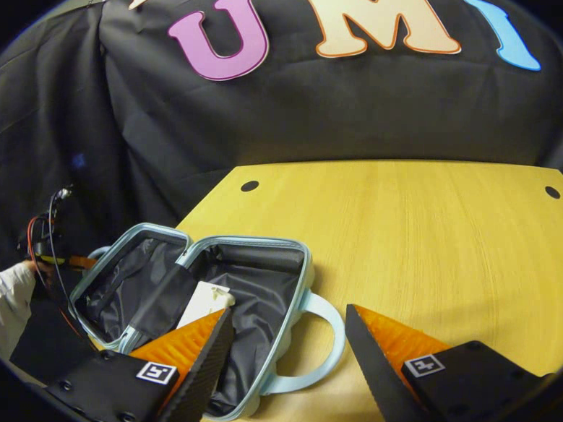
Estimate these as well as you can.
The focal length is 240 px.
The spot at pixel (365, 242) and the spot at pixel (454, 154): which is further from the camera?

Farther: the spot at pixel (454, 154)

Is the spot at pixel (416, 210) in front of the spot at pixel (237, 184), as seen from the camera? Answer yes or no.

Yes.

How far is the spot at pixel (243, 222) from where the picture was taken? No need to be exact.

Looks like 21 inches.

